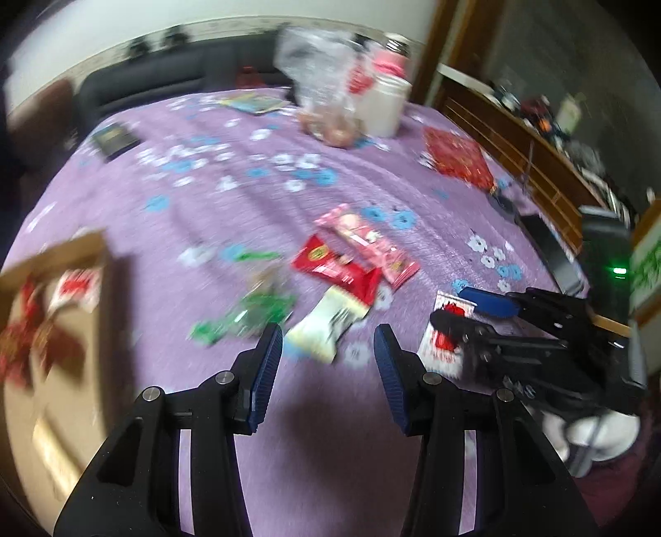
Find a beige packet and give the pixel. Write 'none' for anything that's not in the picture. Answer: (326, 326)
